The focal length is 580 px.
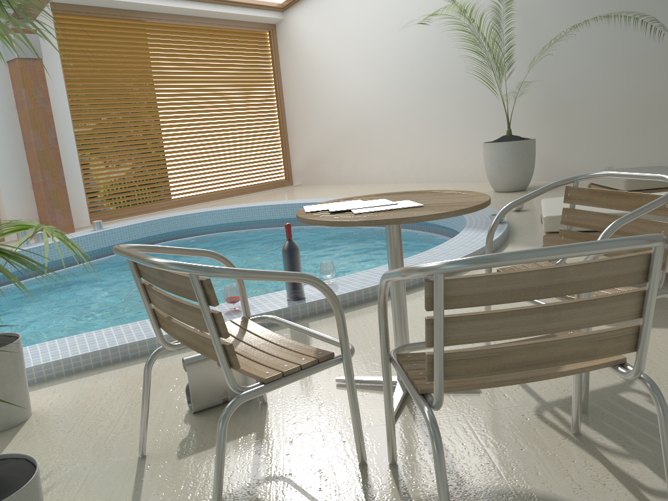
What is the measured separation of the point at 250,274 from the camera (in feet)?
4.75

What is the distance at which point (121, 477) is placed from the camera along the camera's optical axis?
1822mm

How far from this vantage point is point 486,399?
209cm

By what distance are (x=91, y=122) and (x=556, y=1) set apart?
21.9 ft

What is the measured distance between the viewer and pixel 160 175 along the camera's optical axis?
30.9 ft

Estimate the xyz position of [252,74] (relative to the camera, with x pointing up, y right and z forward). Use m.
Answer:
(3.28, -1.51, 10.75)

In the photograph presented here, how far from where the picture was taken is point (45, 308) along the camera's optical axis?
4.94m

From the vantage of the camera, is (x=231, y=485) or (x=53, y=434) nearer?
(x=231, y=485)

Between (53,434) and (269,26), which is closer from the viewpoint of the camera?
(53,434)

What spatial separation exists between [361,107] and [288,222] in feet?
9.84

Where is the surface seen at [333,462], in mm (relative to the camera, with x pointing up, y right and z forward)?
(-656, -1, 1786)

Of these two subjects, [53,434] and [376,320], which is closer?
[53,434]

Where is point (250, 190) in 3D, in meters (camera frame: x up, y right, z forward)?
(1.10, -1.52, 10.55)

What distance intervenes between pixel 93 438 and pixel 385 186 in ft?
25.5

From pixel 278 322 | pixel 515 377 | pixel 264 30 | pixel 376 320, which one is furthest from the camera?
pixel 264 30

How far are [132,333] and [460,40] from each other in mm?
7180

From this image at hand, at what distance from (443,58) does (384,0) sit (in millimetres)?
1422

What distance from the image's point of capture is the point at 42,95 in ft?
23.6

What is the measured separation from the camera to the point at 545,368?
52.5 inches

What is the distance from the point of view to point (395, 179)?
32.1 feet

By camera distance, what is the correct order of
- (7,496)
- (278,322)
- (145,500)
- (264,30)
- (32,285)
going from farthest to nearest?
1. (264,30)
2. (32,285)
3. (278,322)
4. (145,500)
5. (7,496)

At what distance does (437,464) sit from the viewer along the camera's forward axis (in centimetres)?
128

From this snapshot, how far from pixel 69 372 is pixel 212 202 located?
23.2 ft
